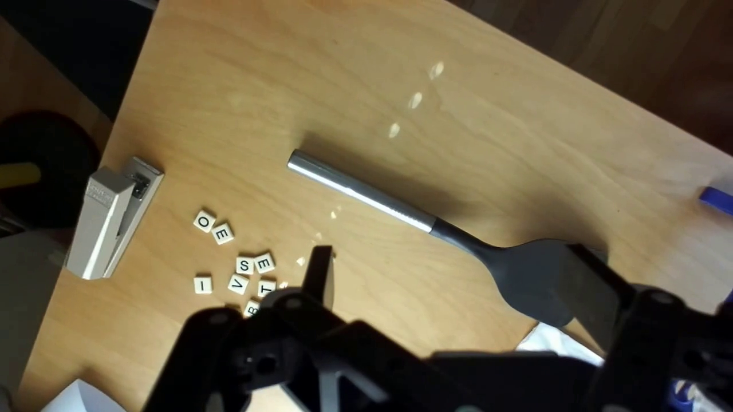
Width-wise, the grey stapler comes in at 6.0 cm.
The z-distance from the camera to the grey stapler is 41.4 cm.
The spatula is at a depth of 41.1 cm.
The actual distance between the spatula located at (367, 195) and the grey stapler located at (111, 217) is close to 25.3 cm.
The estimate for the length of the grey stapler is 13.6 cm.
